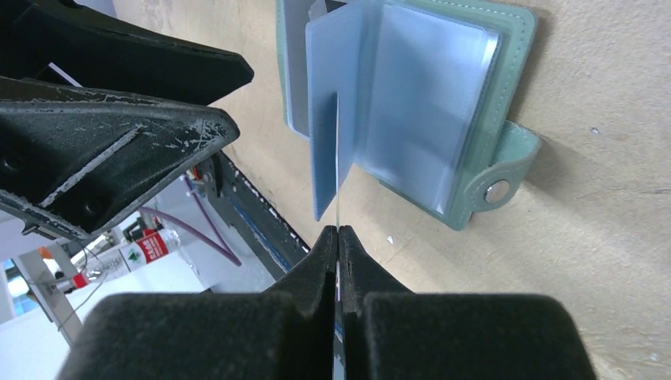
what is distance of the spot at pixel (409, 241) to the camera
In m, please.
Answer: I'd estimate 0.223 m.
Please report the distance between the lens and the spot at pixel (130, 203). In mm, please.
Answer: 142 mm, roughly.
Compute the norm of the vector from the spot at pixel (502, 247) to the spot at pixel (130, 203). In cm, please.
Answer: Close to 17.2 cm.
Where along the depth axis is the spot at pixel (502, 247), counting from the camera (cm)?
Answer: Estimated at 17.0 cm.
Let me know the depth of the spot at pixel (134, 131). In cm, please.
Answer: Looks like 12.5 cm.
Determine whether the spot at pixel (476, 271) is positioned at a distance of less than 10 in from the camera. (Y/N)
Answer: Y
